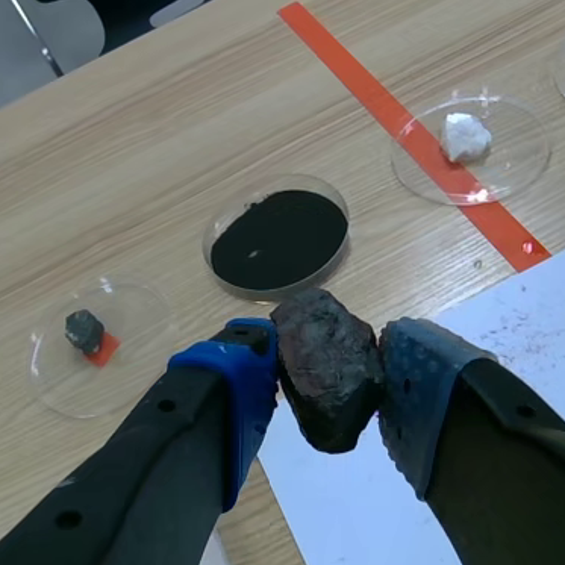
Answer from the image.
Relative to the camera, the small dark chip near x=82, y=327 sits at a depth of 33.7cm.
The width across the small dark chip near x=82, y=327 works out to 2.5cm.
